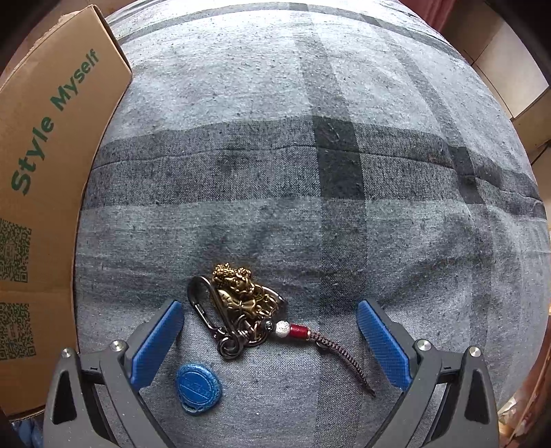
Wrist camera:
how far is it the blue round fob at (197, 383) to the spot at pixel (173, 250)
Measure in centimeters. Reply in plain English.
As the crow flies, the blue round fob at (197, 383) to the spot at pixel (173, 250) is 7.2 cm.
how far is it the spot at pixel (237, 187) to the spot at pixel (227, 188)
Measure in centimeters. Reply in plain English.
As the crow flies, the spot at pixel (237, 187) to the spot at pixel (227, 188) is 0.5 cm.
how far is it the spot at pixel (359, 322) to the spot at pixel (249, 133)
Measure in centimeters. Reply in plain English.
As the crow flies, the spot at pixel (359, 322) to the spot at pixel (249, 133) is 11.9 cm.
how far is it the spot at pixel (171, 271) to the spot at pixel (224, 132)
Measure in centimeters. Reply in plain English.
As the crow flies, the spot at pixel (171, 271) to the spot at pixel (224, 132) is 8.5 cm.
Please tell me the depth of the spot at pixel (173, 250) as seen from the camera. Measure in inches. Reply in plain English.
The distance between the lens and the spot at pixel (173, 250) is 4.0 in.
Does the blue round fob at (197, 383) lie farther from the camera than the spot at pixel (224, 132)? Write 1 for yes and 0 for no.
0
